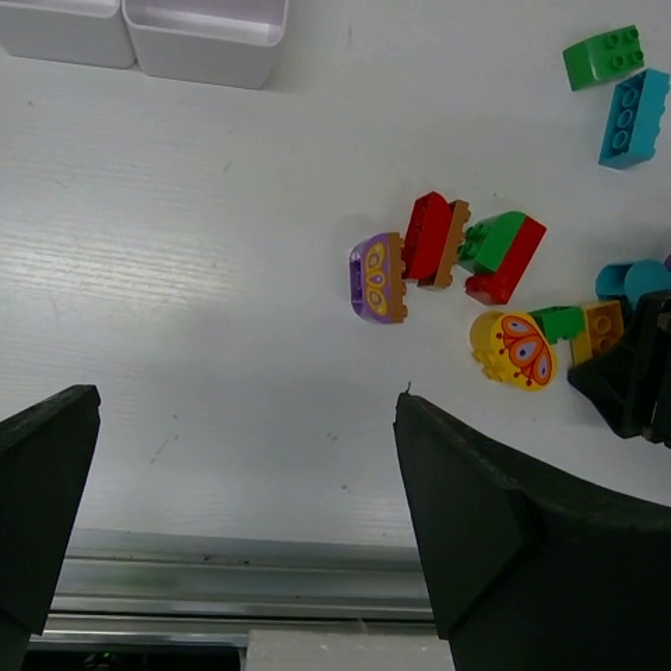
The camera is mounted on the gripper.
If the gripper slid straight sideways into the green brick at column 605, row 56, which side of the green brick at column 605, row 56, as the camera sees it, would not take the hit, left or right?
Right
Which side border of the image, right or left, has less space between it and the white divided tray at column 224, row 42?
Left
